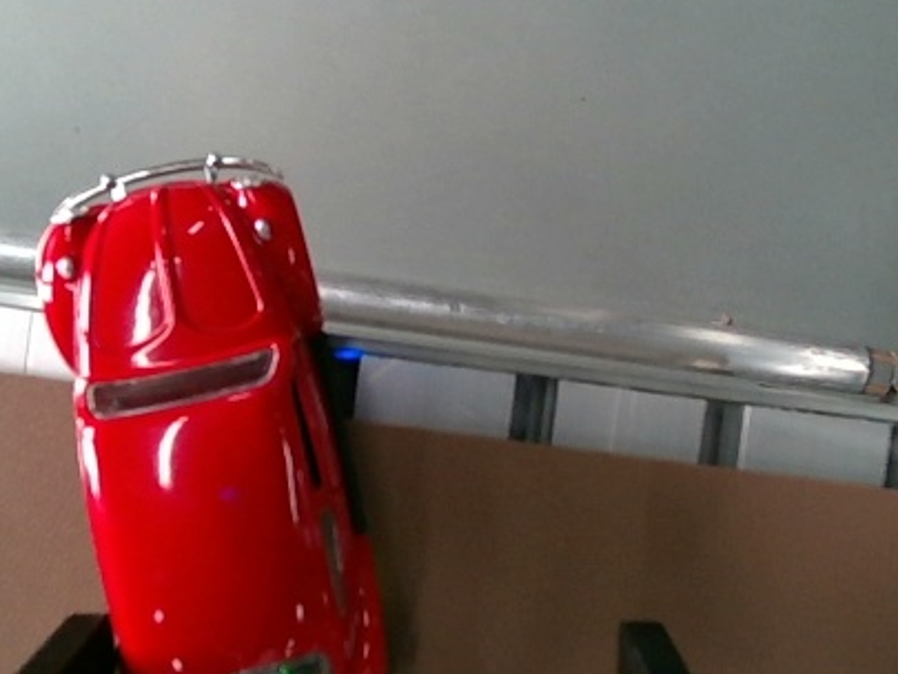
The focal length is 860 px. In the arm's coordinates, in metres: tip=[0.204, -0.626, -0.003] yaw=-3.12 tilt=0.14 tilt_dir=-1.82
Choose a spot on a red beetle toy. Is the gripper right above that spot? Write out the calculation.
Red beetle toy: pixel (222, 480)
Going straight down, the gripper lands at: (374, 638)
Gap right in the picture ~ -0.021 m
Gap up in the picture ~ 0.036 m
Picture right, in the arm's axes = (cos(yaw), sin(yaw)) = (cos(-3.12), sin(-3.12)) = (-1.000, -0.022)
Picture up, in the arm's axes = (-sin(yaw), cos(yaw)) = (0.022, -1.000)
Move = gap right * picture right + gap up * picture up = -0.021 * (-1.000, -0.022) + 0.036 * (0.022, -1.000) = (0.022, -0.036) m
New position = tip + move = (0.204, -0.626) + (0.022, -0.036) = (0.226, -0.662) m
Length of the move = sqrt(0.022**2 + (-0.036)**2) = 0.042 m
Lined up (within 0.02 m)? 0.042 >= 0.02, so no
